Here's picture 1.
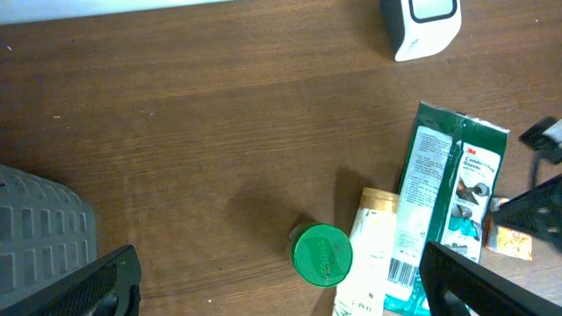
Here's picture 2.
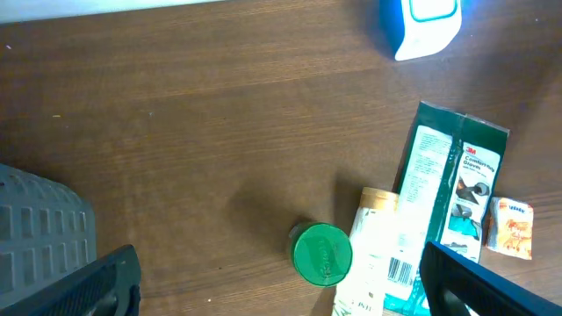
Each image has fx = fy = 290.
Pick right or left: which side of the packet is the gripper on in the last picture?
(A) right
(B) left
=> B
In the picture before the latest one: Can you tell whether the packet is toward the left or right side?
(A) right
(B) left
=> A
